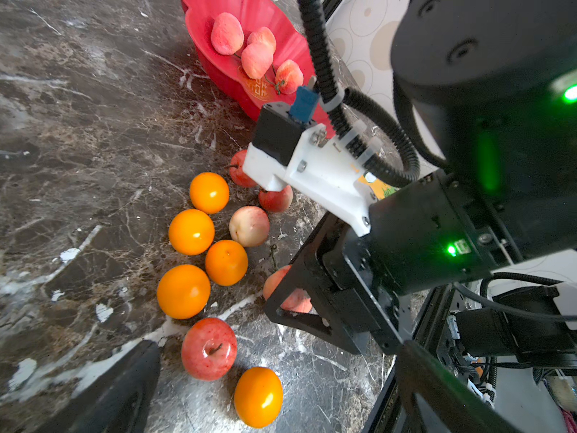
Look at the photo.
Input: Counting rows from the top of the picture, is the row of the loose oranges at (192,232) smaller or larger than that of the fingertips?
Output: Smaller.
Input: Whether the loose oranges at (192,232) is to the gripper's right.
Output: No.
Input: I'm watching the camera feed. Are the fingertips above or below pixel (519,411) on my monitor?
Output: Above.
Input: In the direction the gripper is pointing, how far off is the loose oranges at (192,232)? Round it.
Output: 9 cm.
